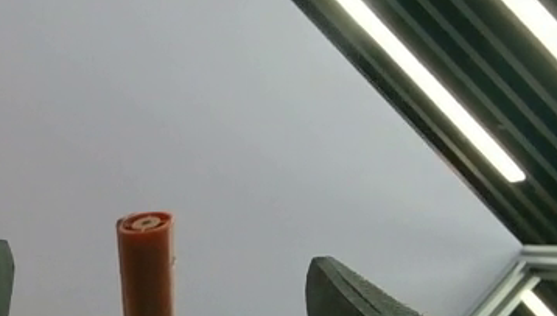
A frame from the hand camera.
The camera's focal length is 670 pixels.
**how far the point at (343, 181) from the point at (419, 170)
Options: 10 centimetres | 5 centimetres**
10 centimetres

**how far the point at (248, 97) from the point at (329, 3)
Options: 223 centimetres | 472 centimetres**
223 centimetres

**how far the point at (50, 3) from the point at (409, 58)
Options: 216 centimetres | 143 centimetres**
216 centimetres

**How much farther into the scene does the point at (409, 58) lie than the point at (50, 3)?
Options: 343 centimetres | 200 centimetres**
200 centimetres

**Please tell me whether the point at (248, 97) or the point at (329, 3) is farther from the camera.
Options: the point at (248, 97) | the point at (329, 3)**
the point at (329, 3)

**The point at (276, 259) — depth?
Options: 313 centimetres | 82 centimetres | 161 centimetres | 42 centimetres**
82 centimetres

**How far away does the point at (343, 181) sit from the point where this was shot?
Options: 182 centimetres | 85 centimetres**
85 centimetres

